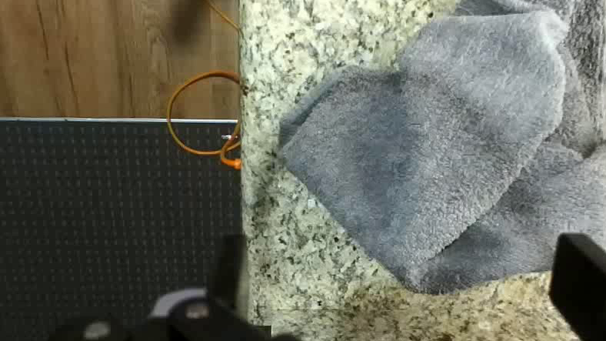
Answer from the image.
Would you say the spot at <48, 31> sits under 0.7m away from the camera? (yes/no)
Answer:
No.
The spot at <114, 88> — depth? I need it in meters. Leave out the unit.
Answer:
1.4
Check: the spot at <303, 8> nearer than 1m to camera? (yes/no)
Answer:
Yes.
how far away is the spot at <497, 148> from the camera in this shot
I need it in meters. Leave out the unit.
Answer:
0.4
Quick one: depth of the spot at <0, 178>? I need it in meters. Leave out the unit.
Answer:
1.4
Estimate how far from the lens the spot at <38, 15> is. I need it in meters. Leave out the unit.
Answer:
1.3
